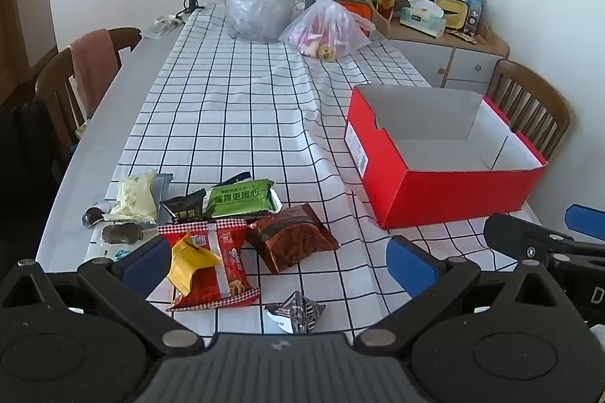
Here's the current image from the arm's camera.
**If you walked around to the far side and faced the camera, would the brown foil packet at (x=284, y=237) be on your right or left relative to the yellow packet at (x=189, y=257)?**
left

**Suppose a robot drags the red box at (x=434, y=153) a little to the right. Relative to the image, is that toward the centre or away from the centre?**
away from the centre

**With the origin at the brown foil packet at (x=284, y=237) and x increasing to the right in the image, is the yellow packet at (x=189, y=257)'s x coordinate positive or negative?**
negative

